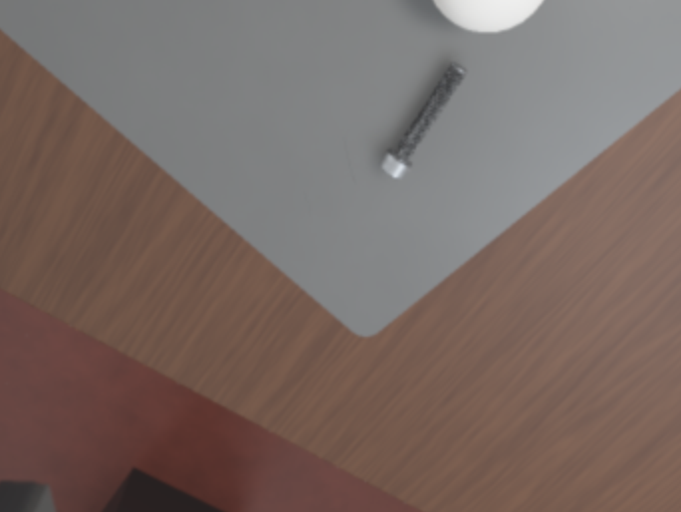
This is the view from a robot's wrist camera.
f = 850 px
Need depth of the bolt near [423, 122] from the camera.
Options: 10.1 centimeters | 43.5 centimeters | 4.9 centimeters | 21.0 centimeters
43.5 centimeters

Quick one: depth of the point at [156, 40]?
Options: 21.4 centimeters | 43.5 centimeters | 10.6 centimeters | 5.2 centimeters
43.5 centimeters

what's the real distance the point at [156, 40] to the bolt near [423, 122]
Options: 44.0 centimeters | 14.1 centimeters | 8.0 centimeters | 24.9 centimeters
14.1 centimeters

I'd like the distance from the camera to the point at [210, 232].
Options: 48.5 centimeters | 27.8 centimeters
48.5 centimeters

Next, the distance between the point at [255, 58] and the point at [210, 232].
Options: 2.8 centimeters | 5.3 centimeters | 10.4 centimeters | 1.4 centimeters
10.4 centimeters

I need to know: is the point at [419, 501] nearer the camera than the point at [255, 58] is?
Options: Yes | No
No

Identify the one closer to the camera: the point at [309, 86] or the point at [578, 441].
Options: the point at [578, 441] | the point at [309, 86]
the point at [309, 86]

